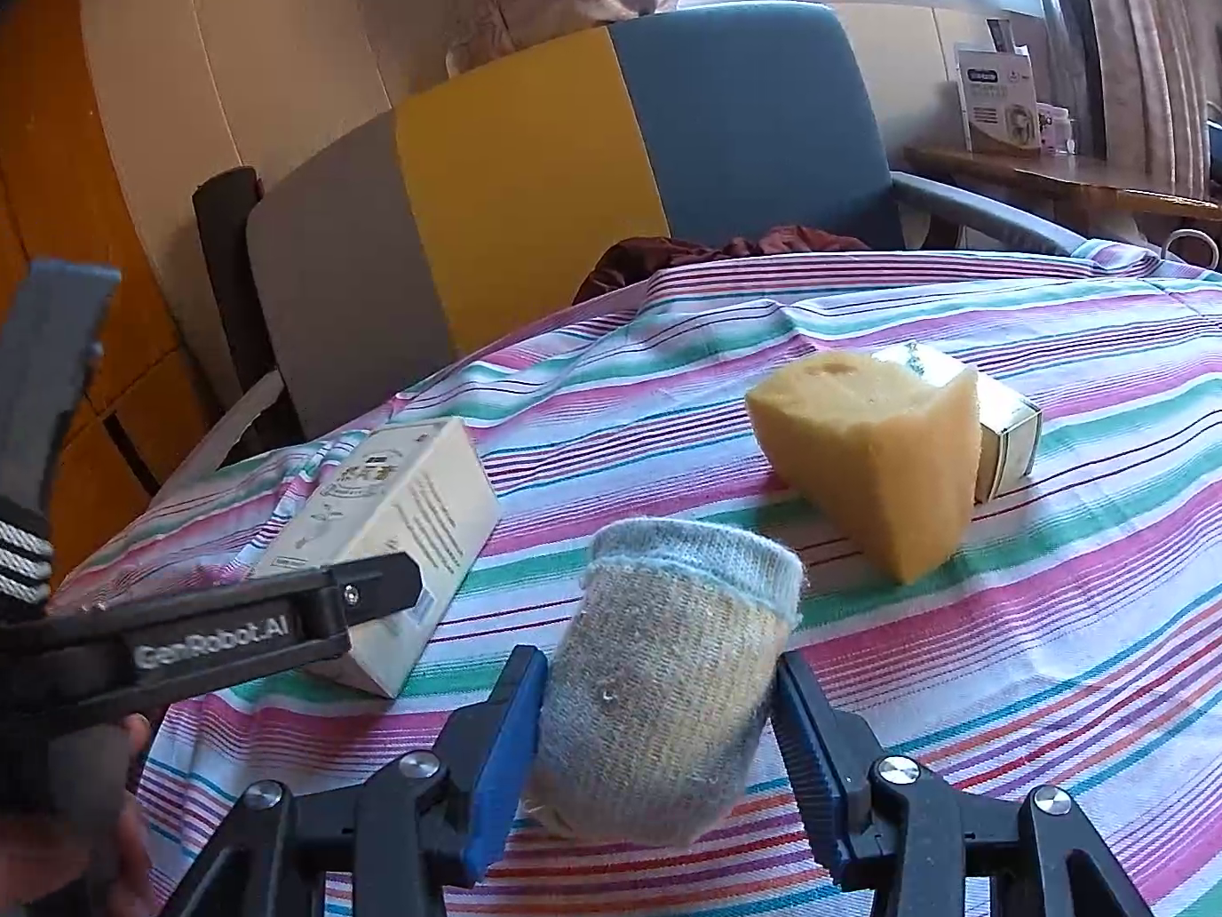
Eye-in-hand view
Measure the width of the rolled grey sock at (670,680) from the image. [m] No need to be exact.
Close to 0.05 m.
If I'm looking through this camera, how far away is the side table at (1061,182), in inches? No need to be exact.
19 in or so.
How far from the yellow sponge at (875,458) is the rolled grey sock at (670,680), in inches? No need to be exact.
Straight line: 3 in.
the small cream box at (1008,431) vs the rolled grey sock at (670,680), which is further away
The small cream box, it's more distant.
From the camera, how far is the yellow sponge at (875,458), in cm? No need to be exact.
It's 13 cm away.
